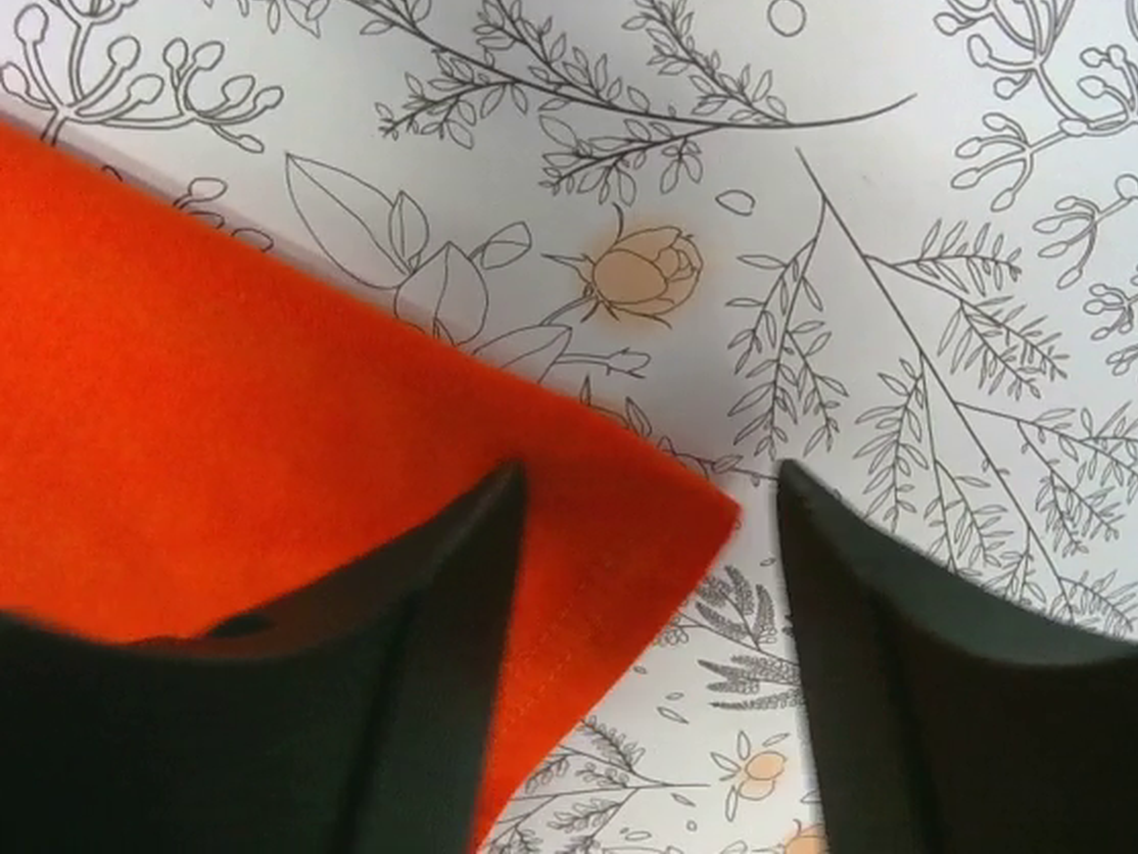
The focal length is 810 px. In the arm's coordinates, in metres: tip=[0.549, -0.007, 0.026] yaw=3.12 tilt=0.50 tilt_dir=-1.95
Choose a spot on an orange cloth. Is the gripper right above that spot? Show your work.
Orange cloth: pixel (219, 425)
Where the gripper would land: (641, 460)
Offset right in the image ~ -0.073 m
Offset up in the image ~ 0.013 m
Image right, in the arm's axes = (cos(yaw), sin(yaw)) = (cos(3.12), sin(3.12)) = (-1.000, 0.022)
Image up, in the arm's axes = (-sin(yaw), cos(yaw)) = (-0.022, -1.000)
Move = offset right * image right + offset up * image up = -0.073 * (-1.000, 0.022) + 0.013 * (-0.022, -1.000) = (0.073, -0.015) m
New position = tip + move = (0.549, -0.007) + (0.073, -0.015) = (0.622, -0.022) m
Distance to move = sqrt(0.073**2 + (-0.015)**2) = 0.075 m
Lined up (within 0.02 m)? 0.075 >= 0.02, so no
